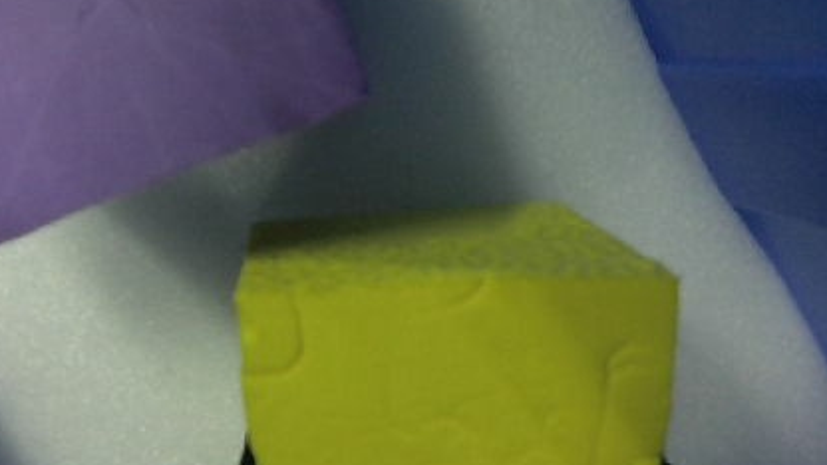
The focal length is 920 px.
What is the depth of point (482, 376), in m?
0.120
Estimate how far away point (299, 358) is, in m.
0.119
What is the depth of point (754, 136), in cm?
16.1
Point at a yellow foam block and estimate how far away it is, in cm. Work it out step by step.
Pixel: (458, 374)
Endpoints: (249, 413), (668, 413)
Apparent size = 668 - 249 = 419 px
True size ~ 5.5 cm
Distance = focal length * true size / apparent size = 920 * 5.5 / 419 = 12.1 cm
